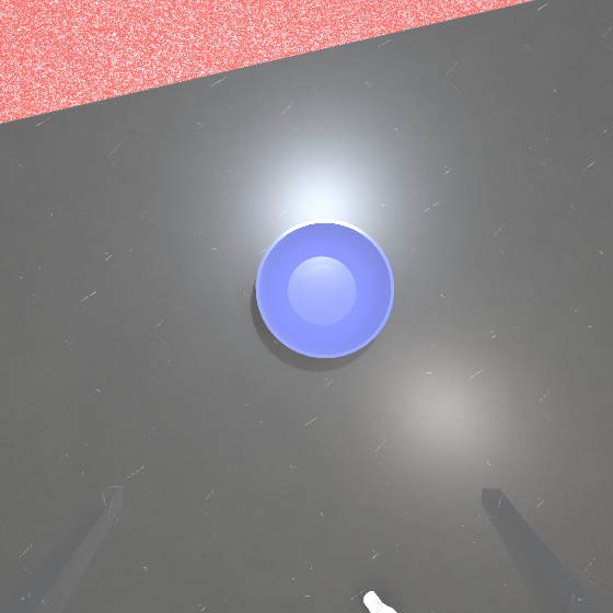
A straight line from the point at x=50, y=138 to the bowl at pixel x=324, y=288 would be 30.1cm long.
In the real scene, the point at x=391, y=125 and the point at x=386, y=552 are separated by 42.4cm, point to point.
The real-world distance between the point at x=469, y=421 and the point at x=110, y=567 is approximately 37.2cm.
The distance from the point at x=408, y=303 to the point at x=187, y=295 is 21.8cm.
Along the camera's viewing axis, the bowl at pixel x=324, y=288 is 43.9cm out.
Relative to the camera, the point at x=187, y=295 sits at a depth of 43.4cm.
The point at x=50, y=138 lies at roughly 43.1cm from the camera.
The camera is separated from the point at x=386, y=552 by 43.8cm.
